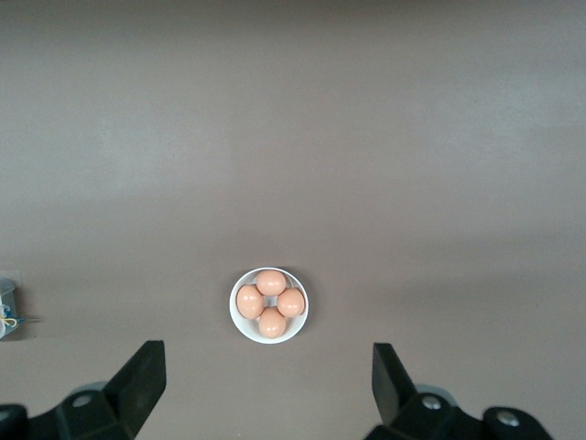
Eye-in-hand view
**Question:** Which way, and how far, should the hand shift sideways to be centered on the white bowl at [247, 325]? No need to be exact. Don't use digits.
**Answer:** Six centimetres left

**Question:** distance from fingertips to the orange-brown egg at [271, 281]? No need to be exact. Don't use digits.
**Answer:** Thirty-six centimetres

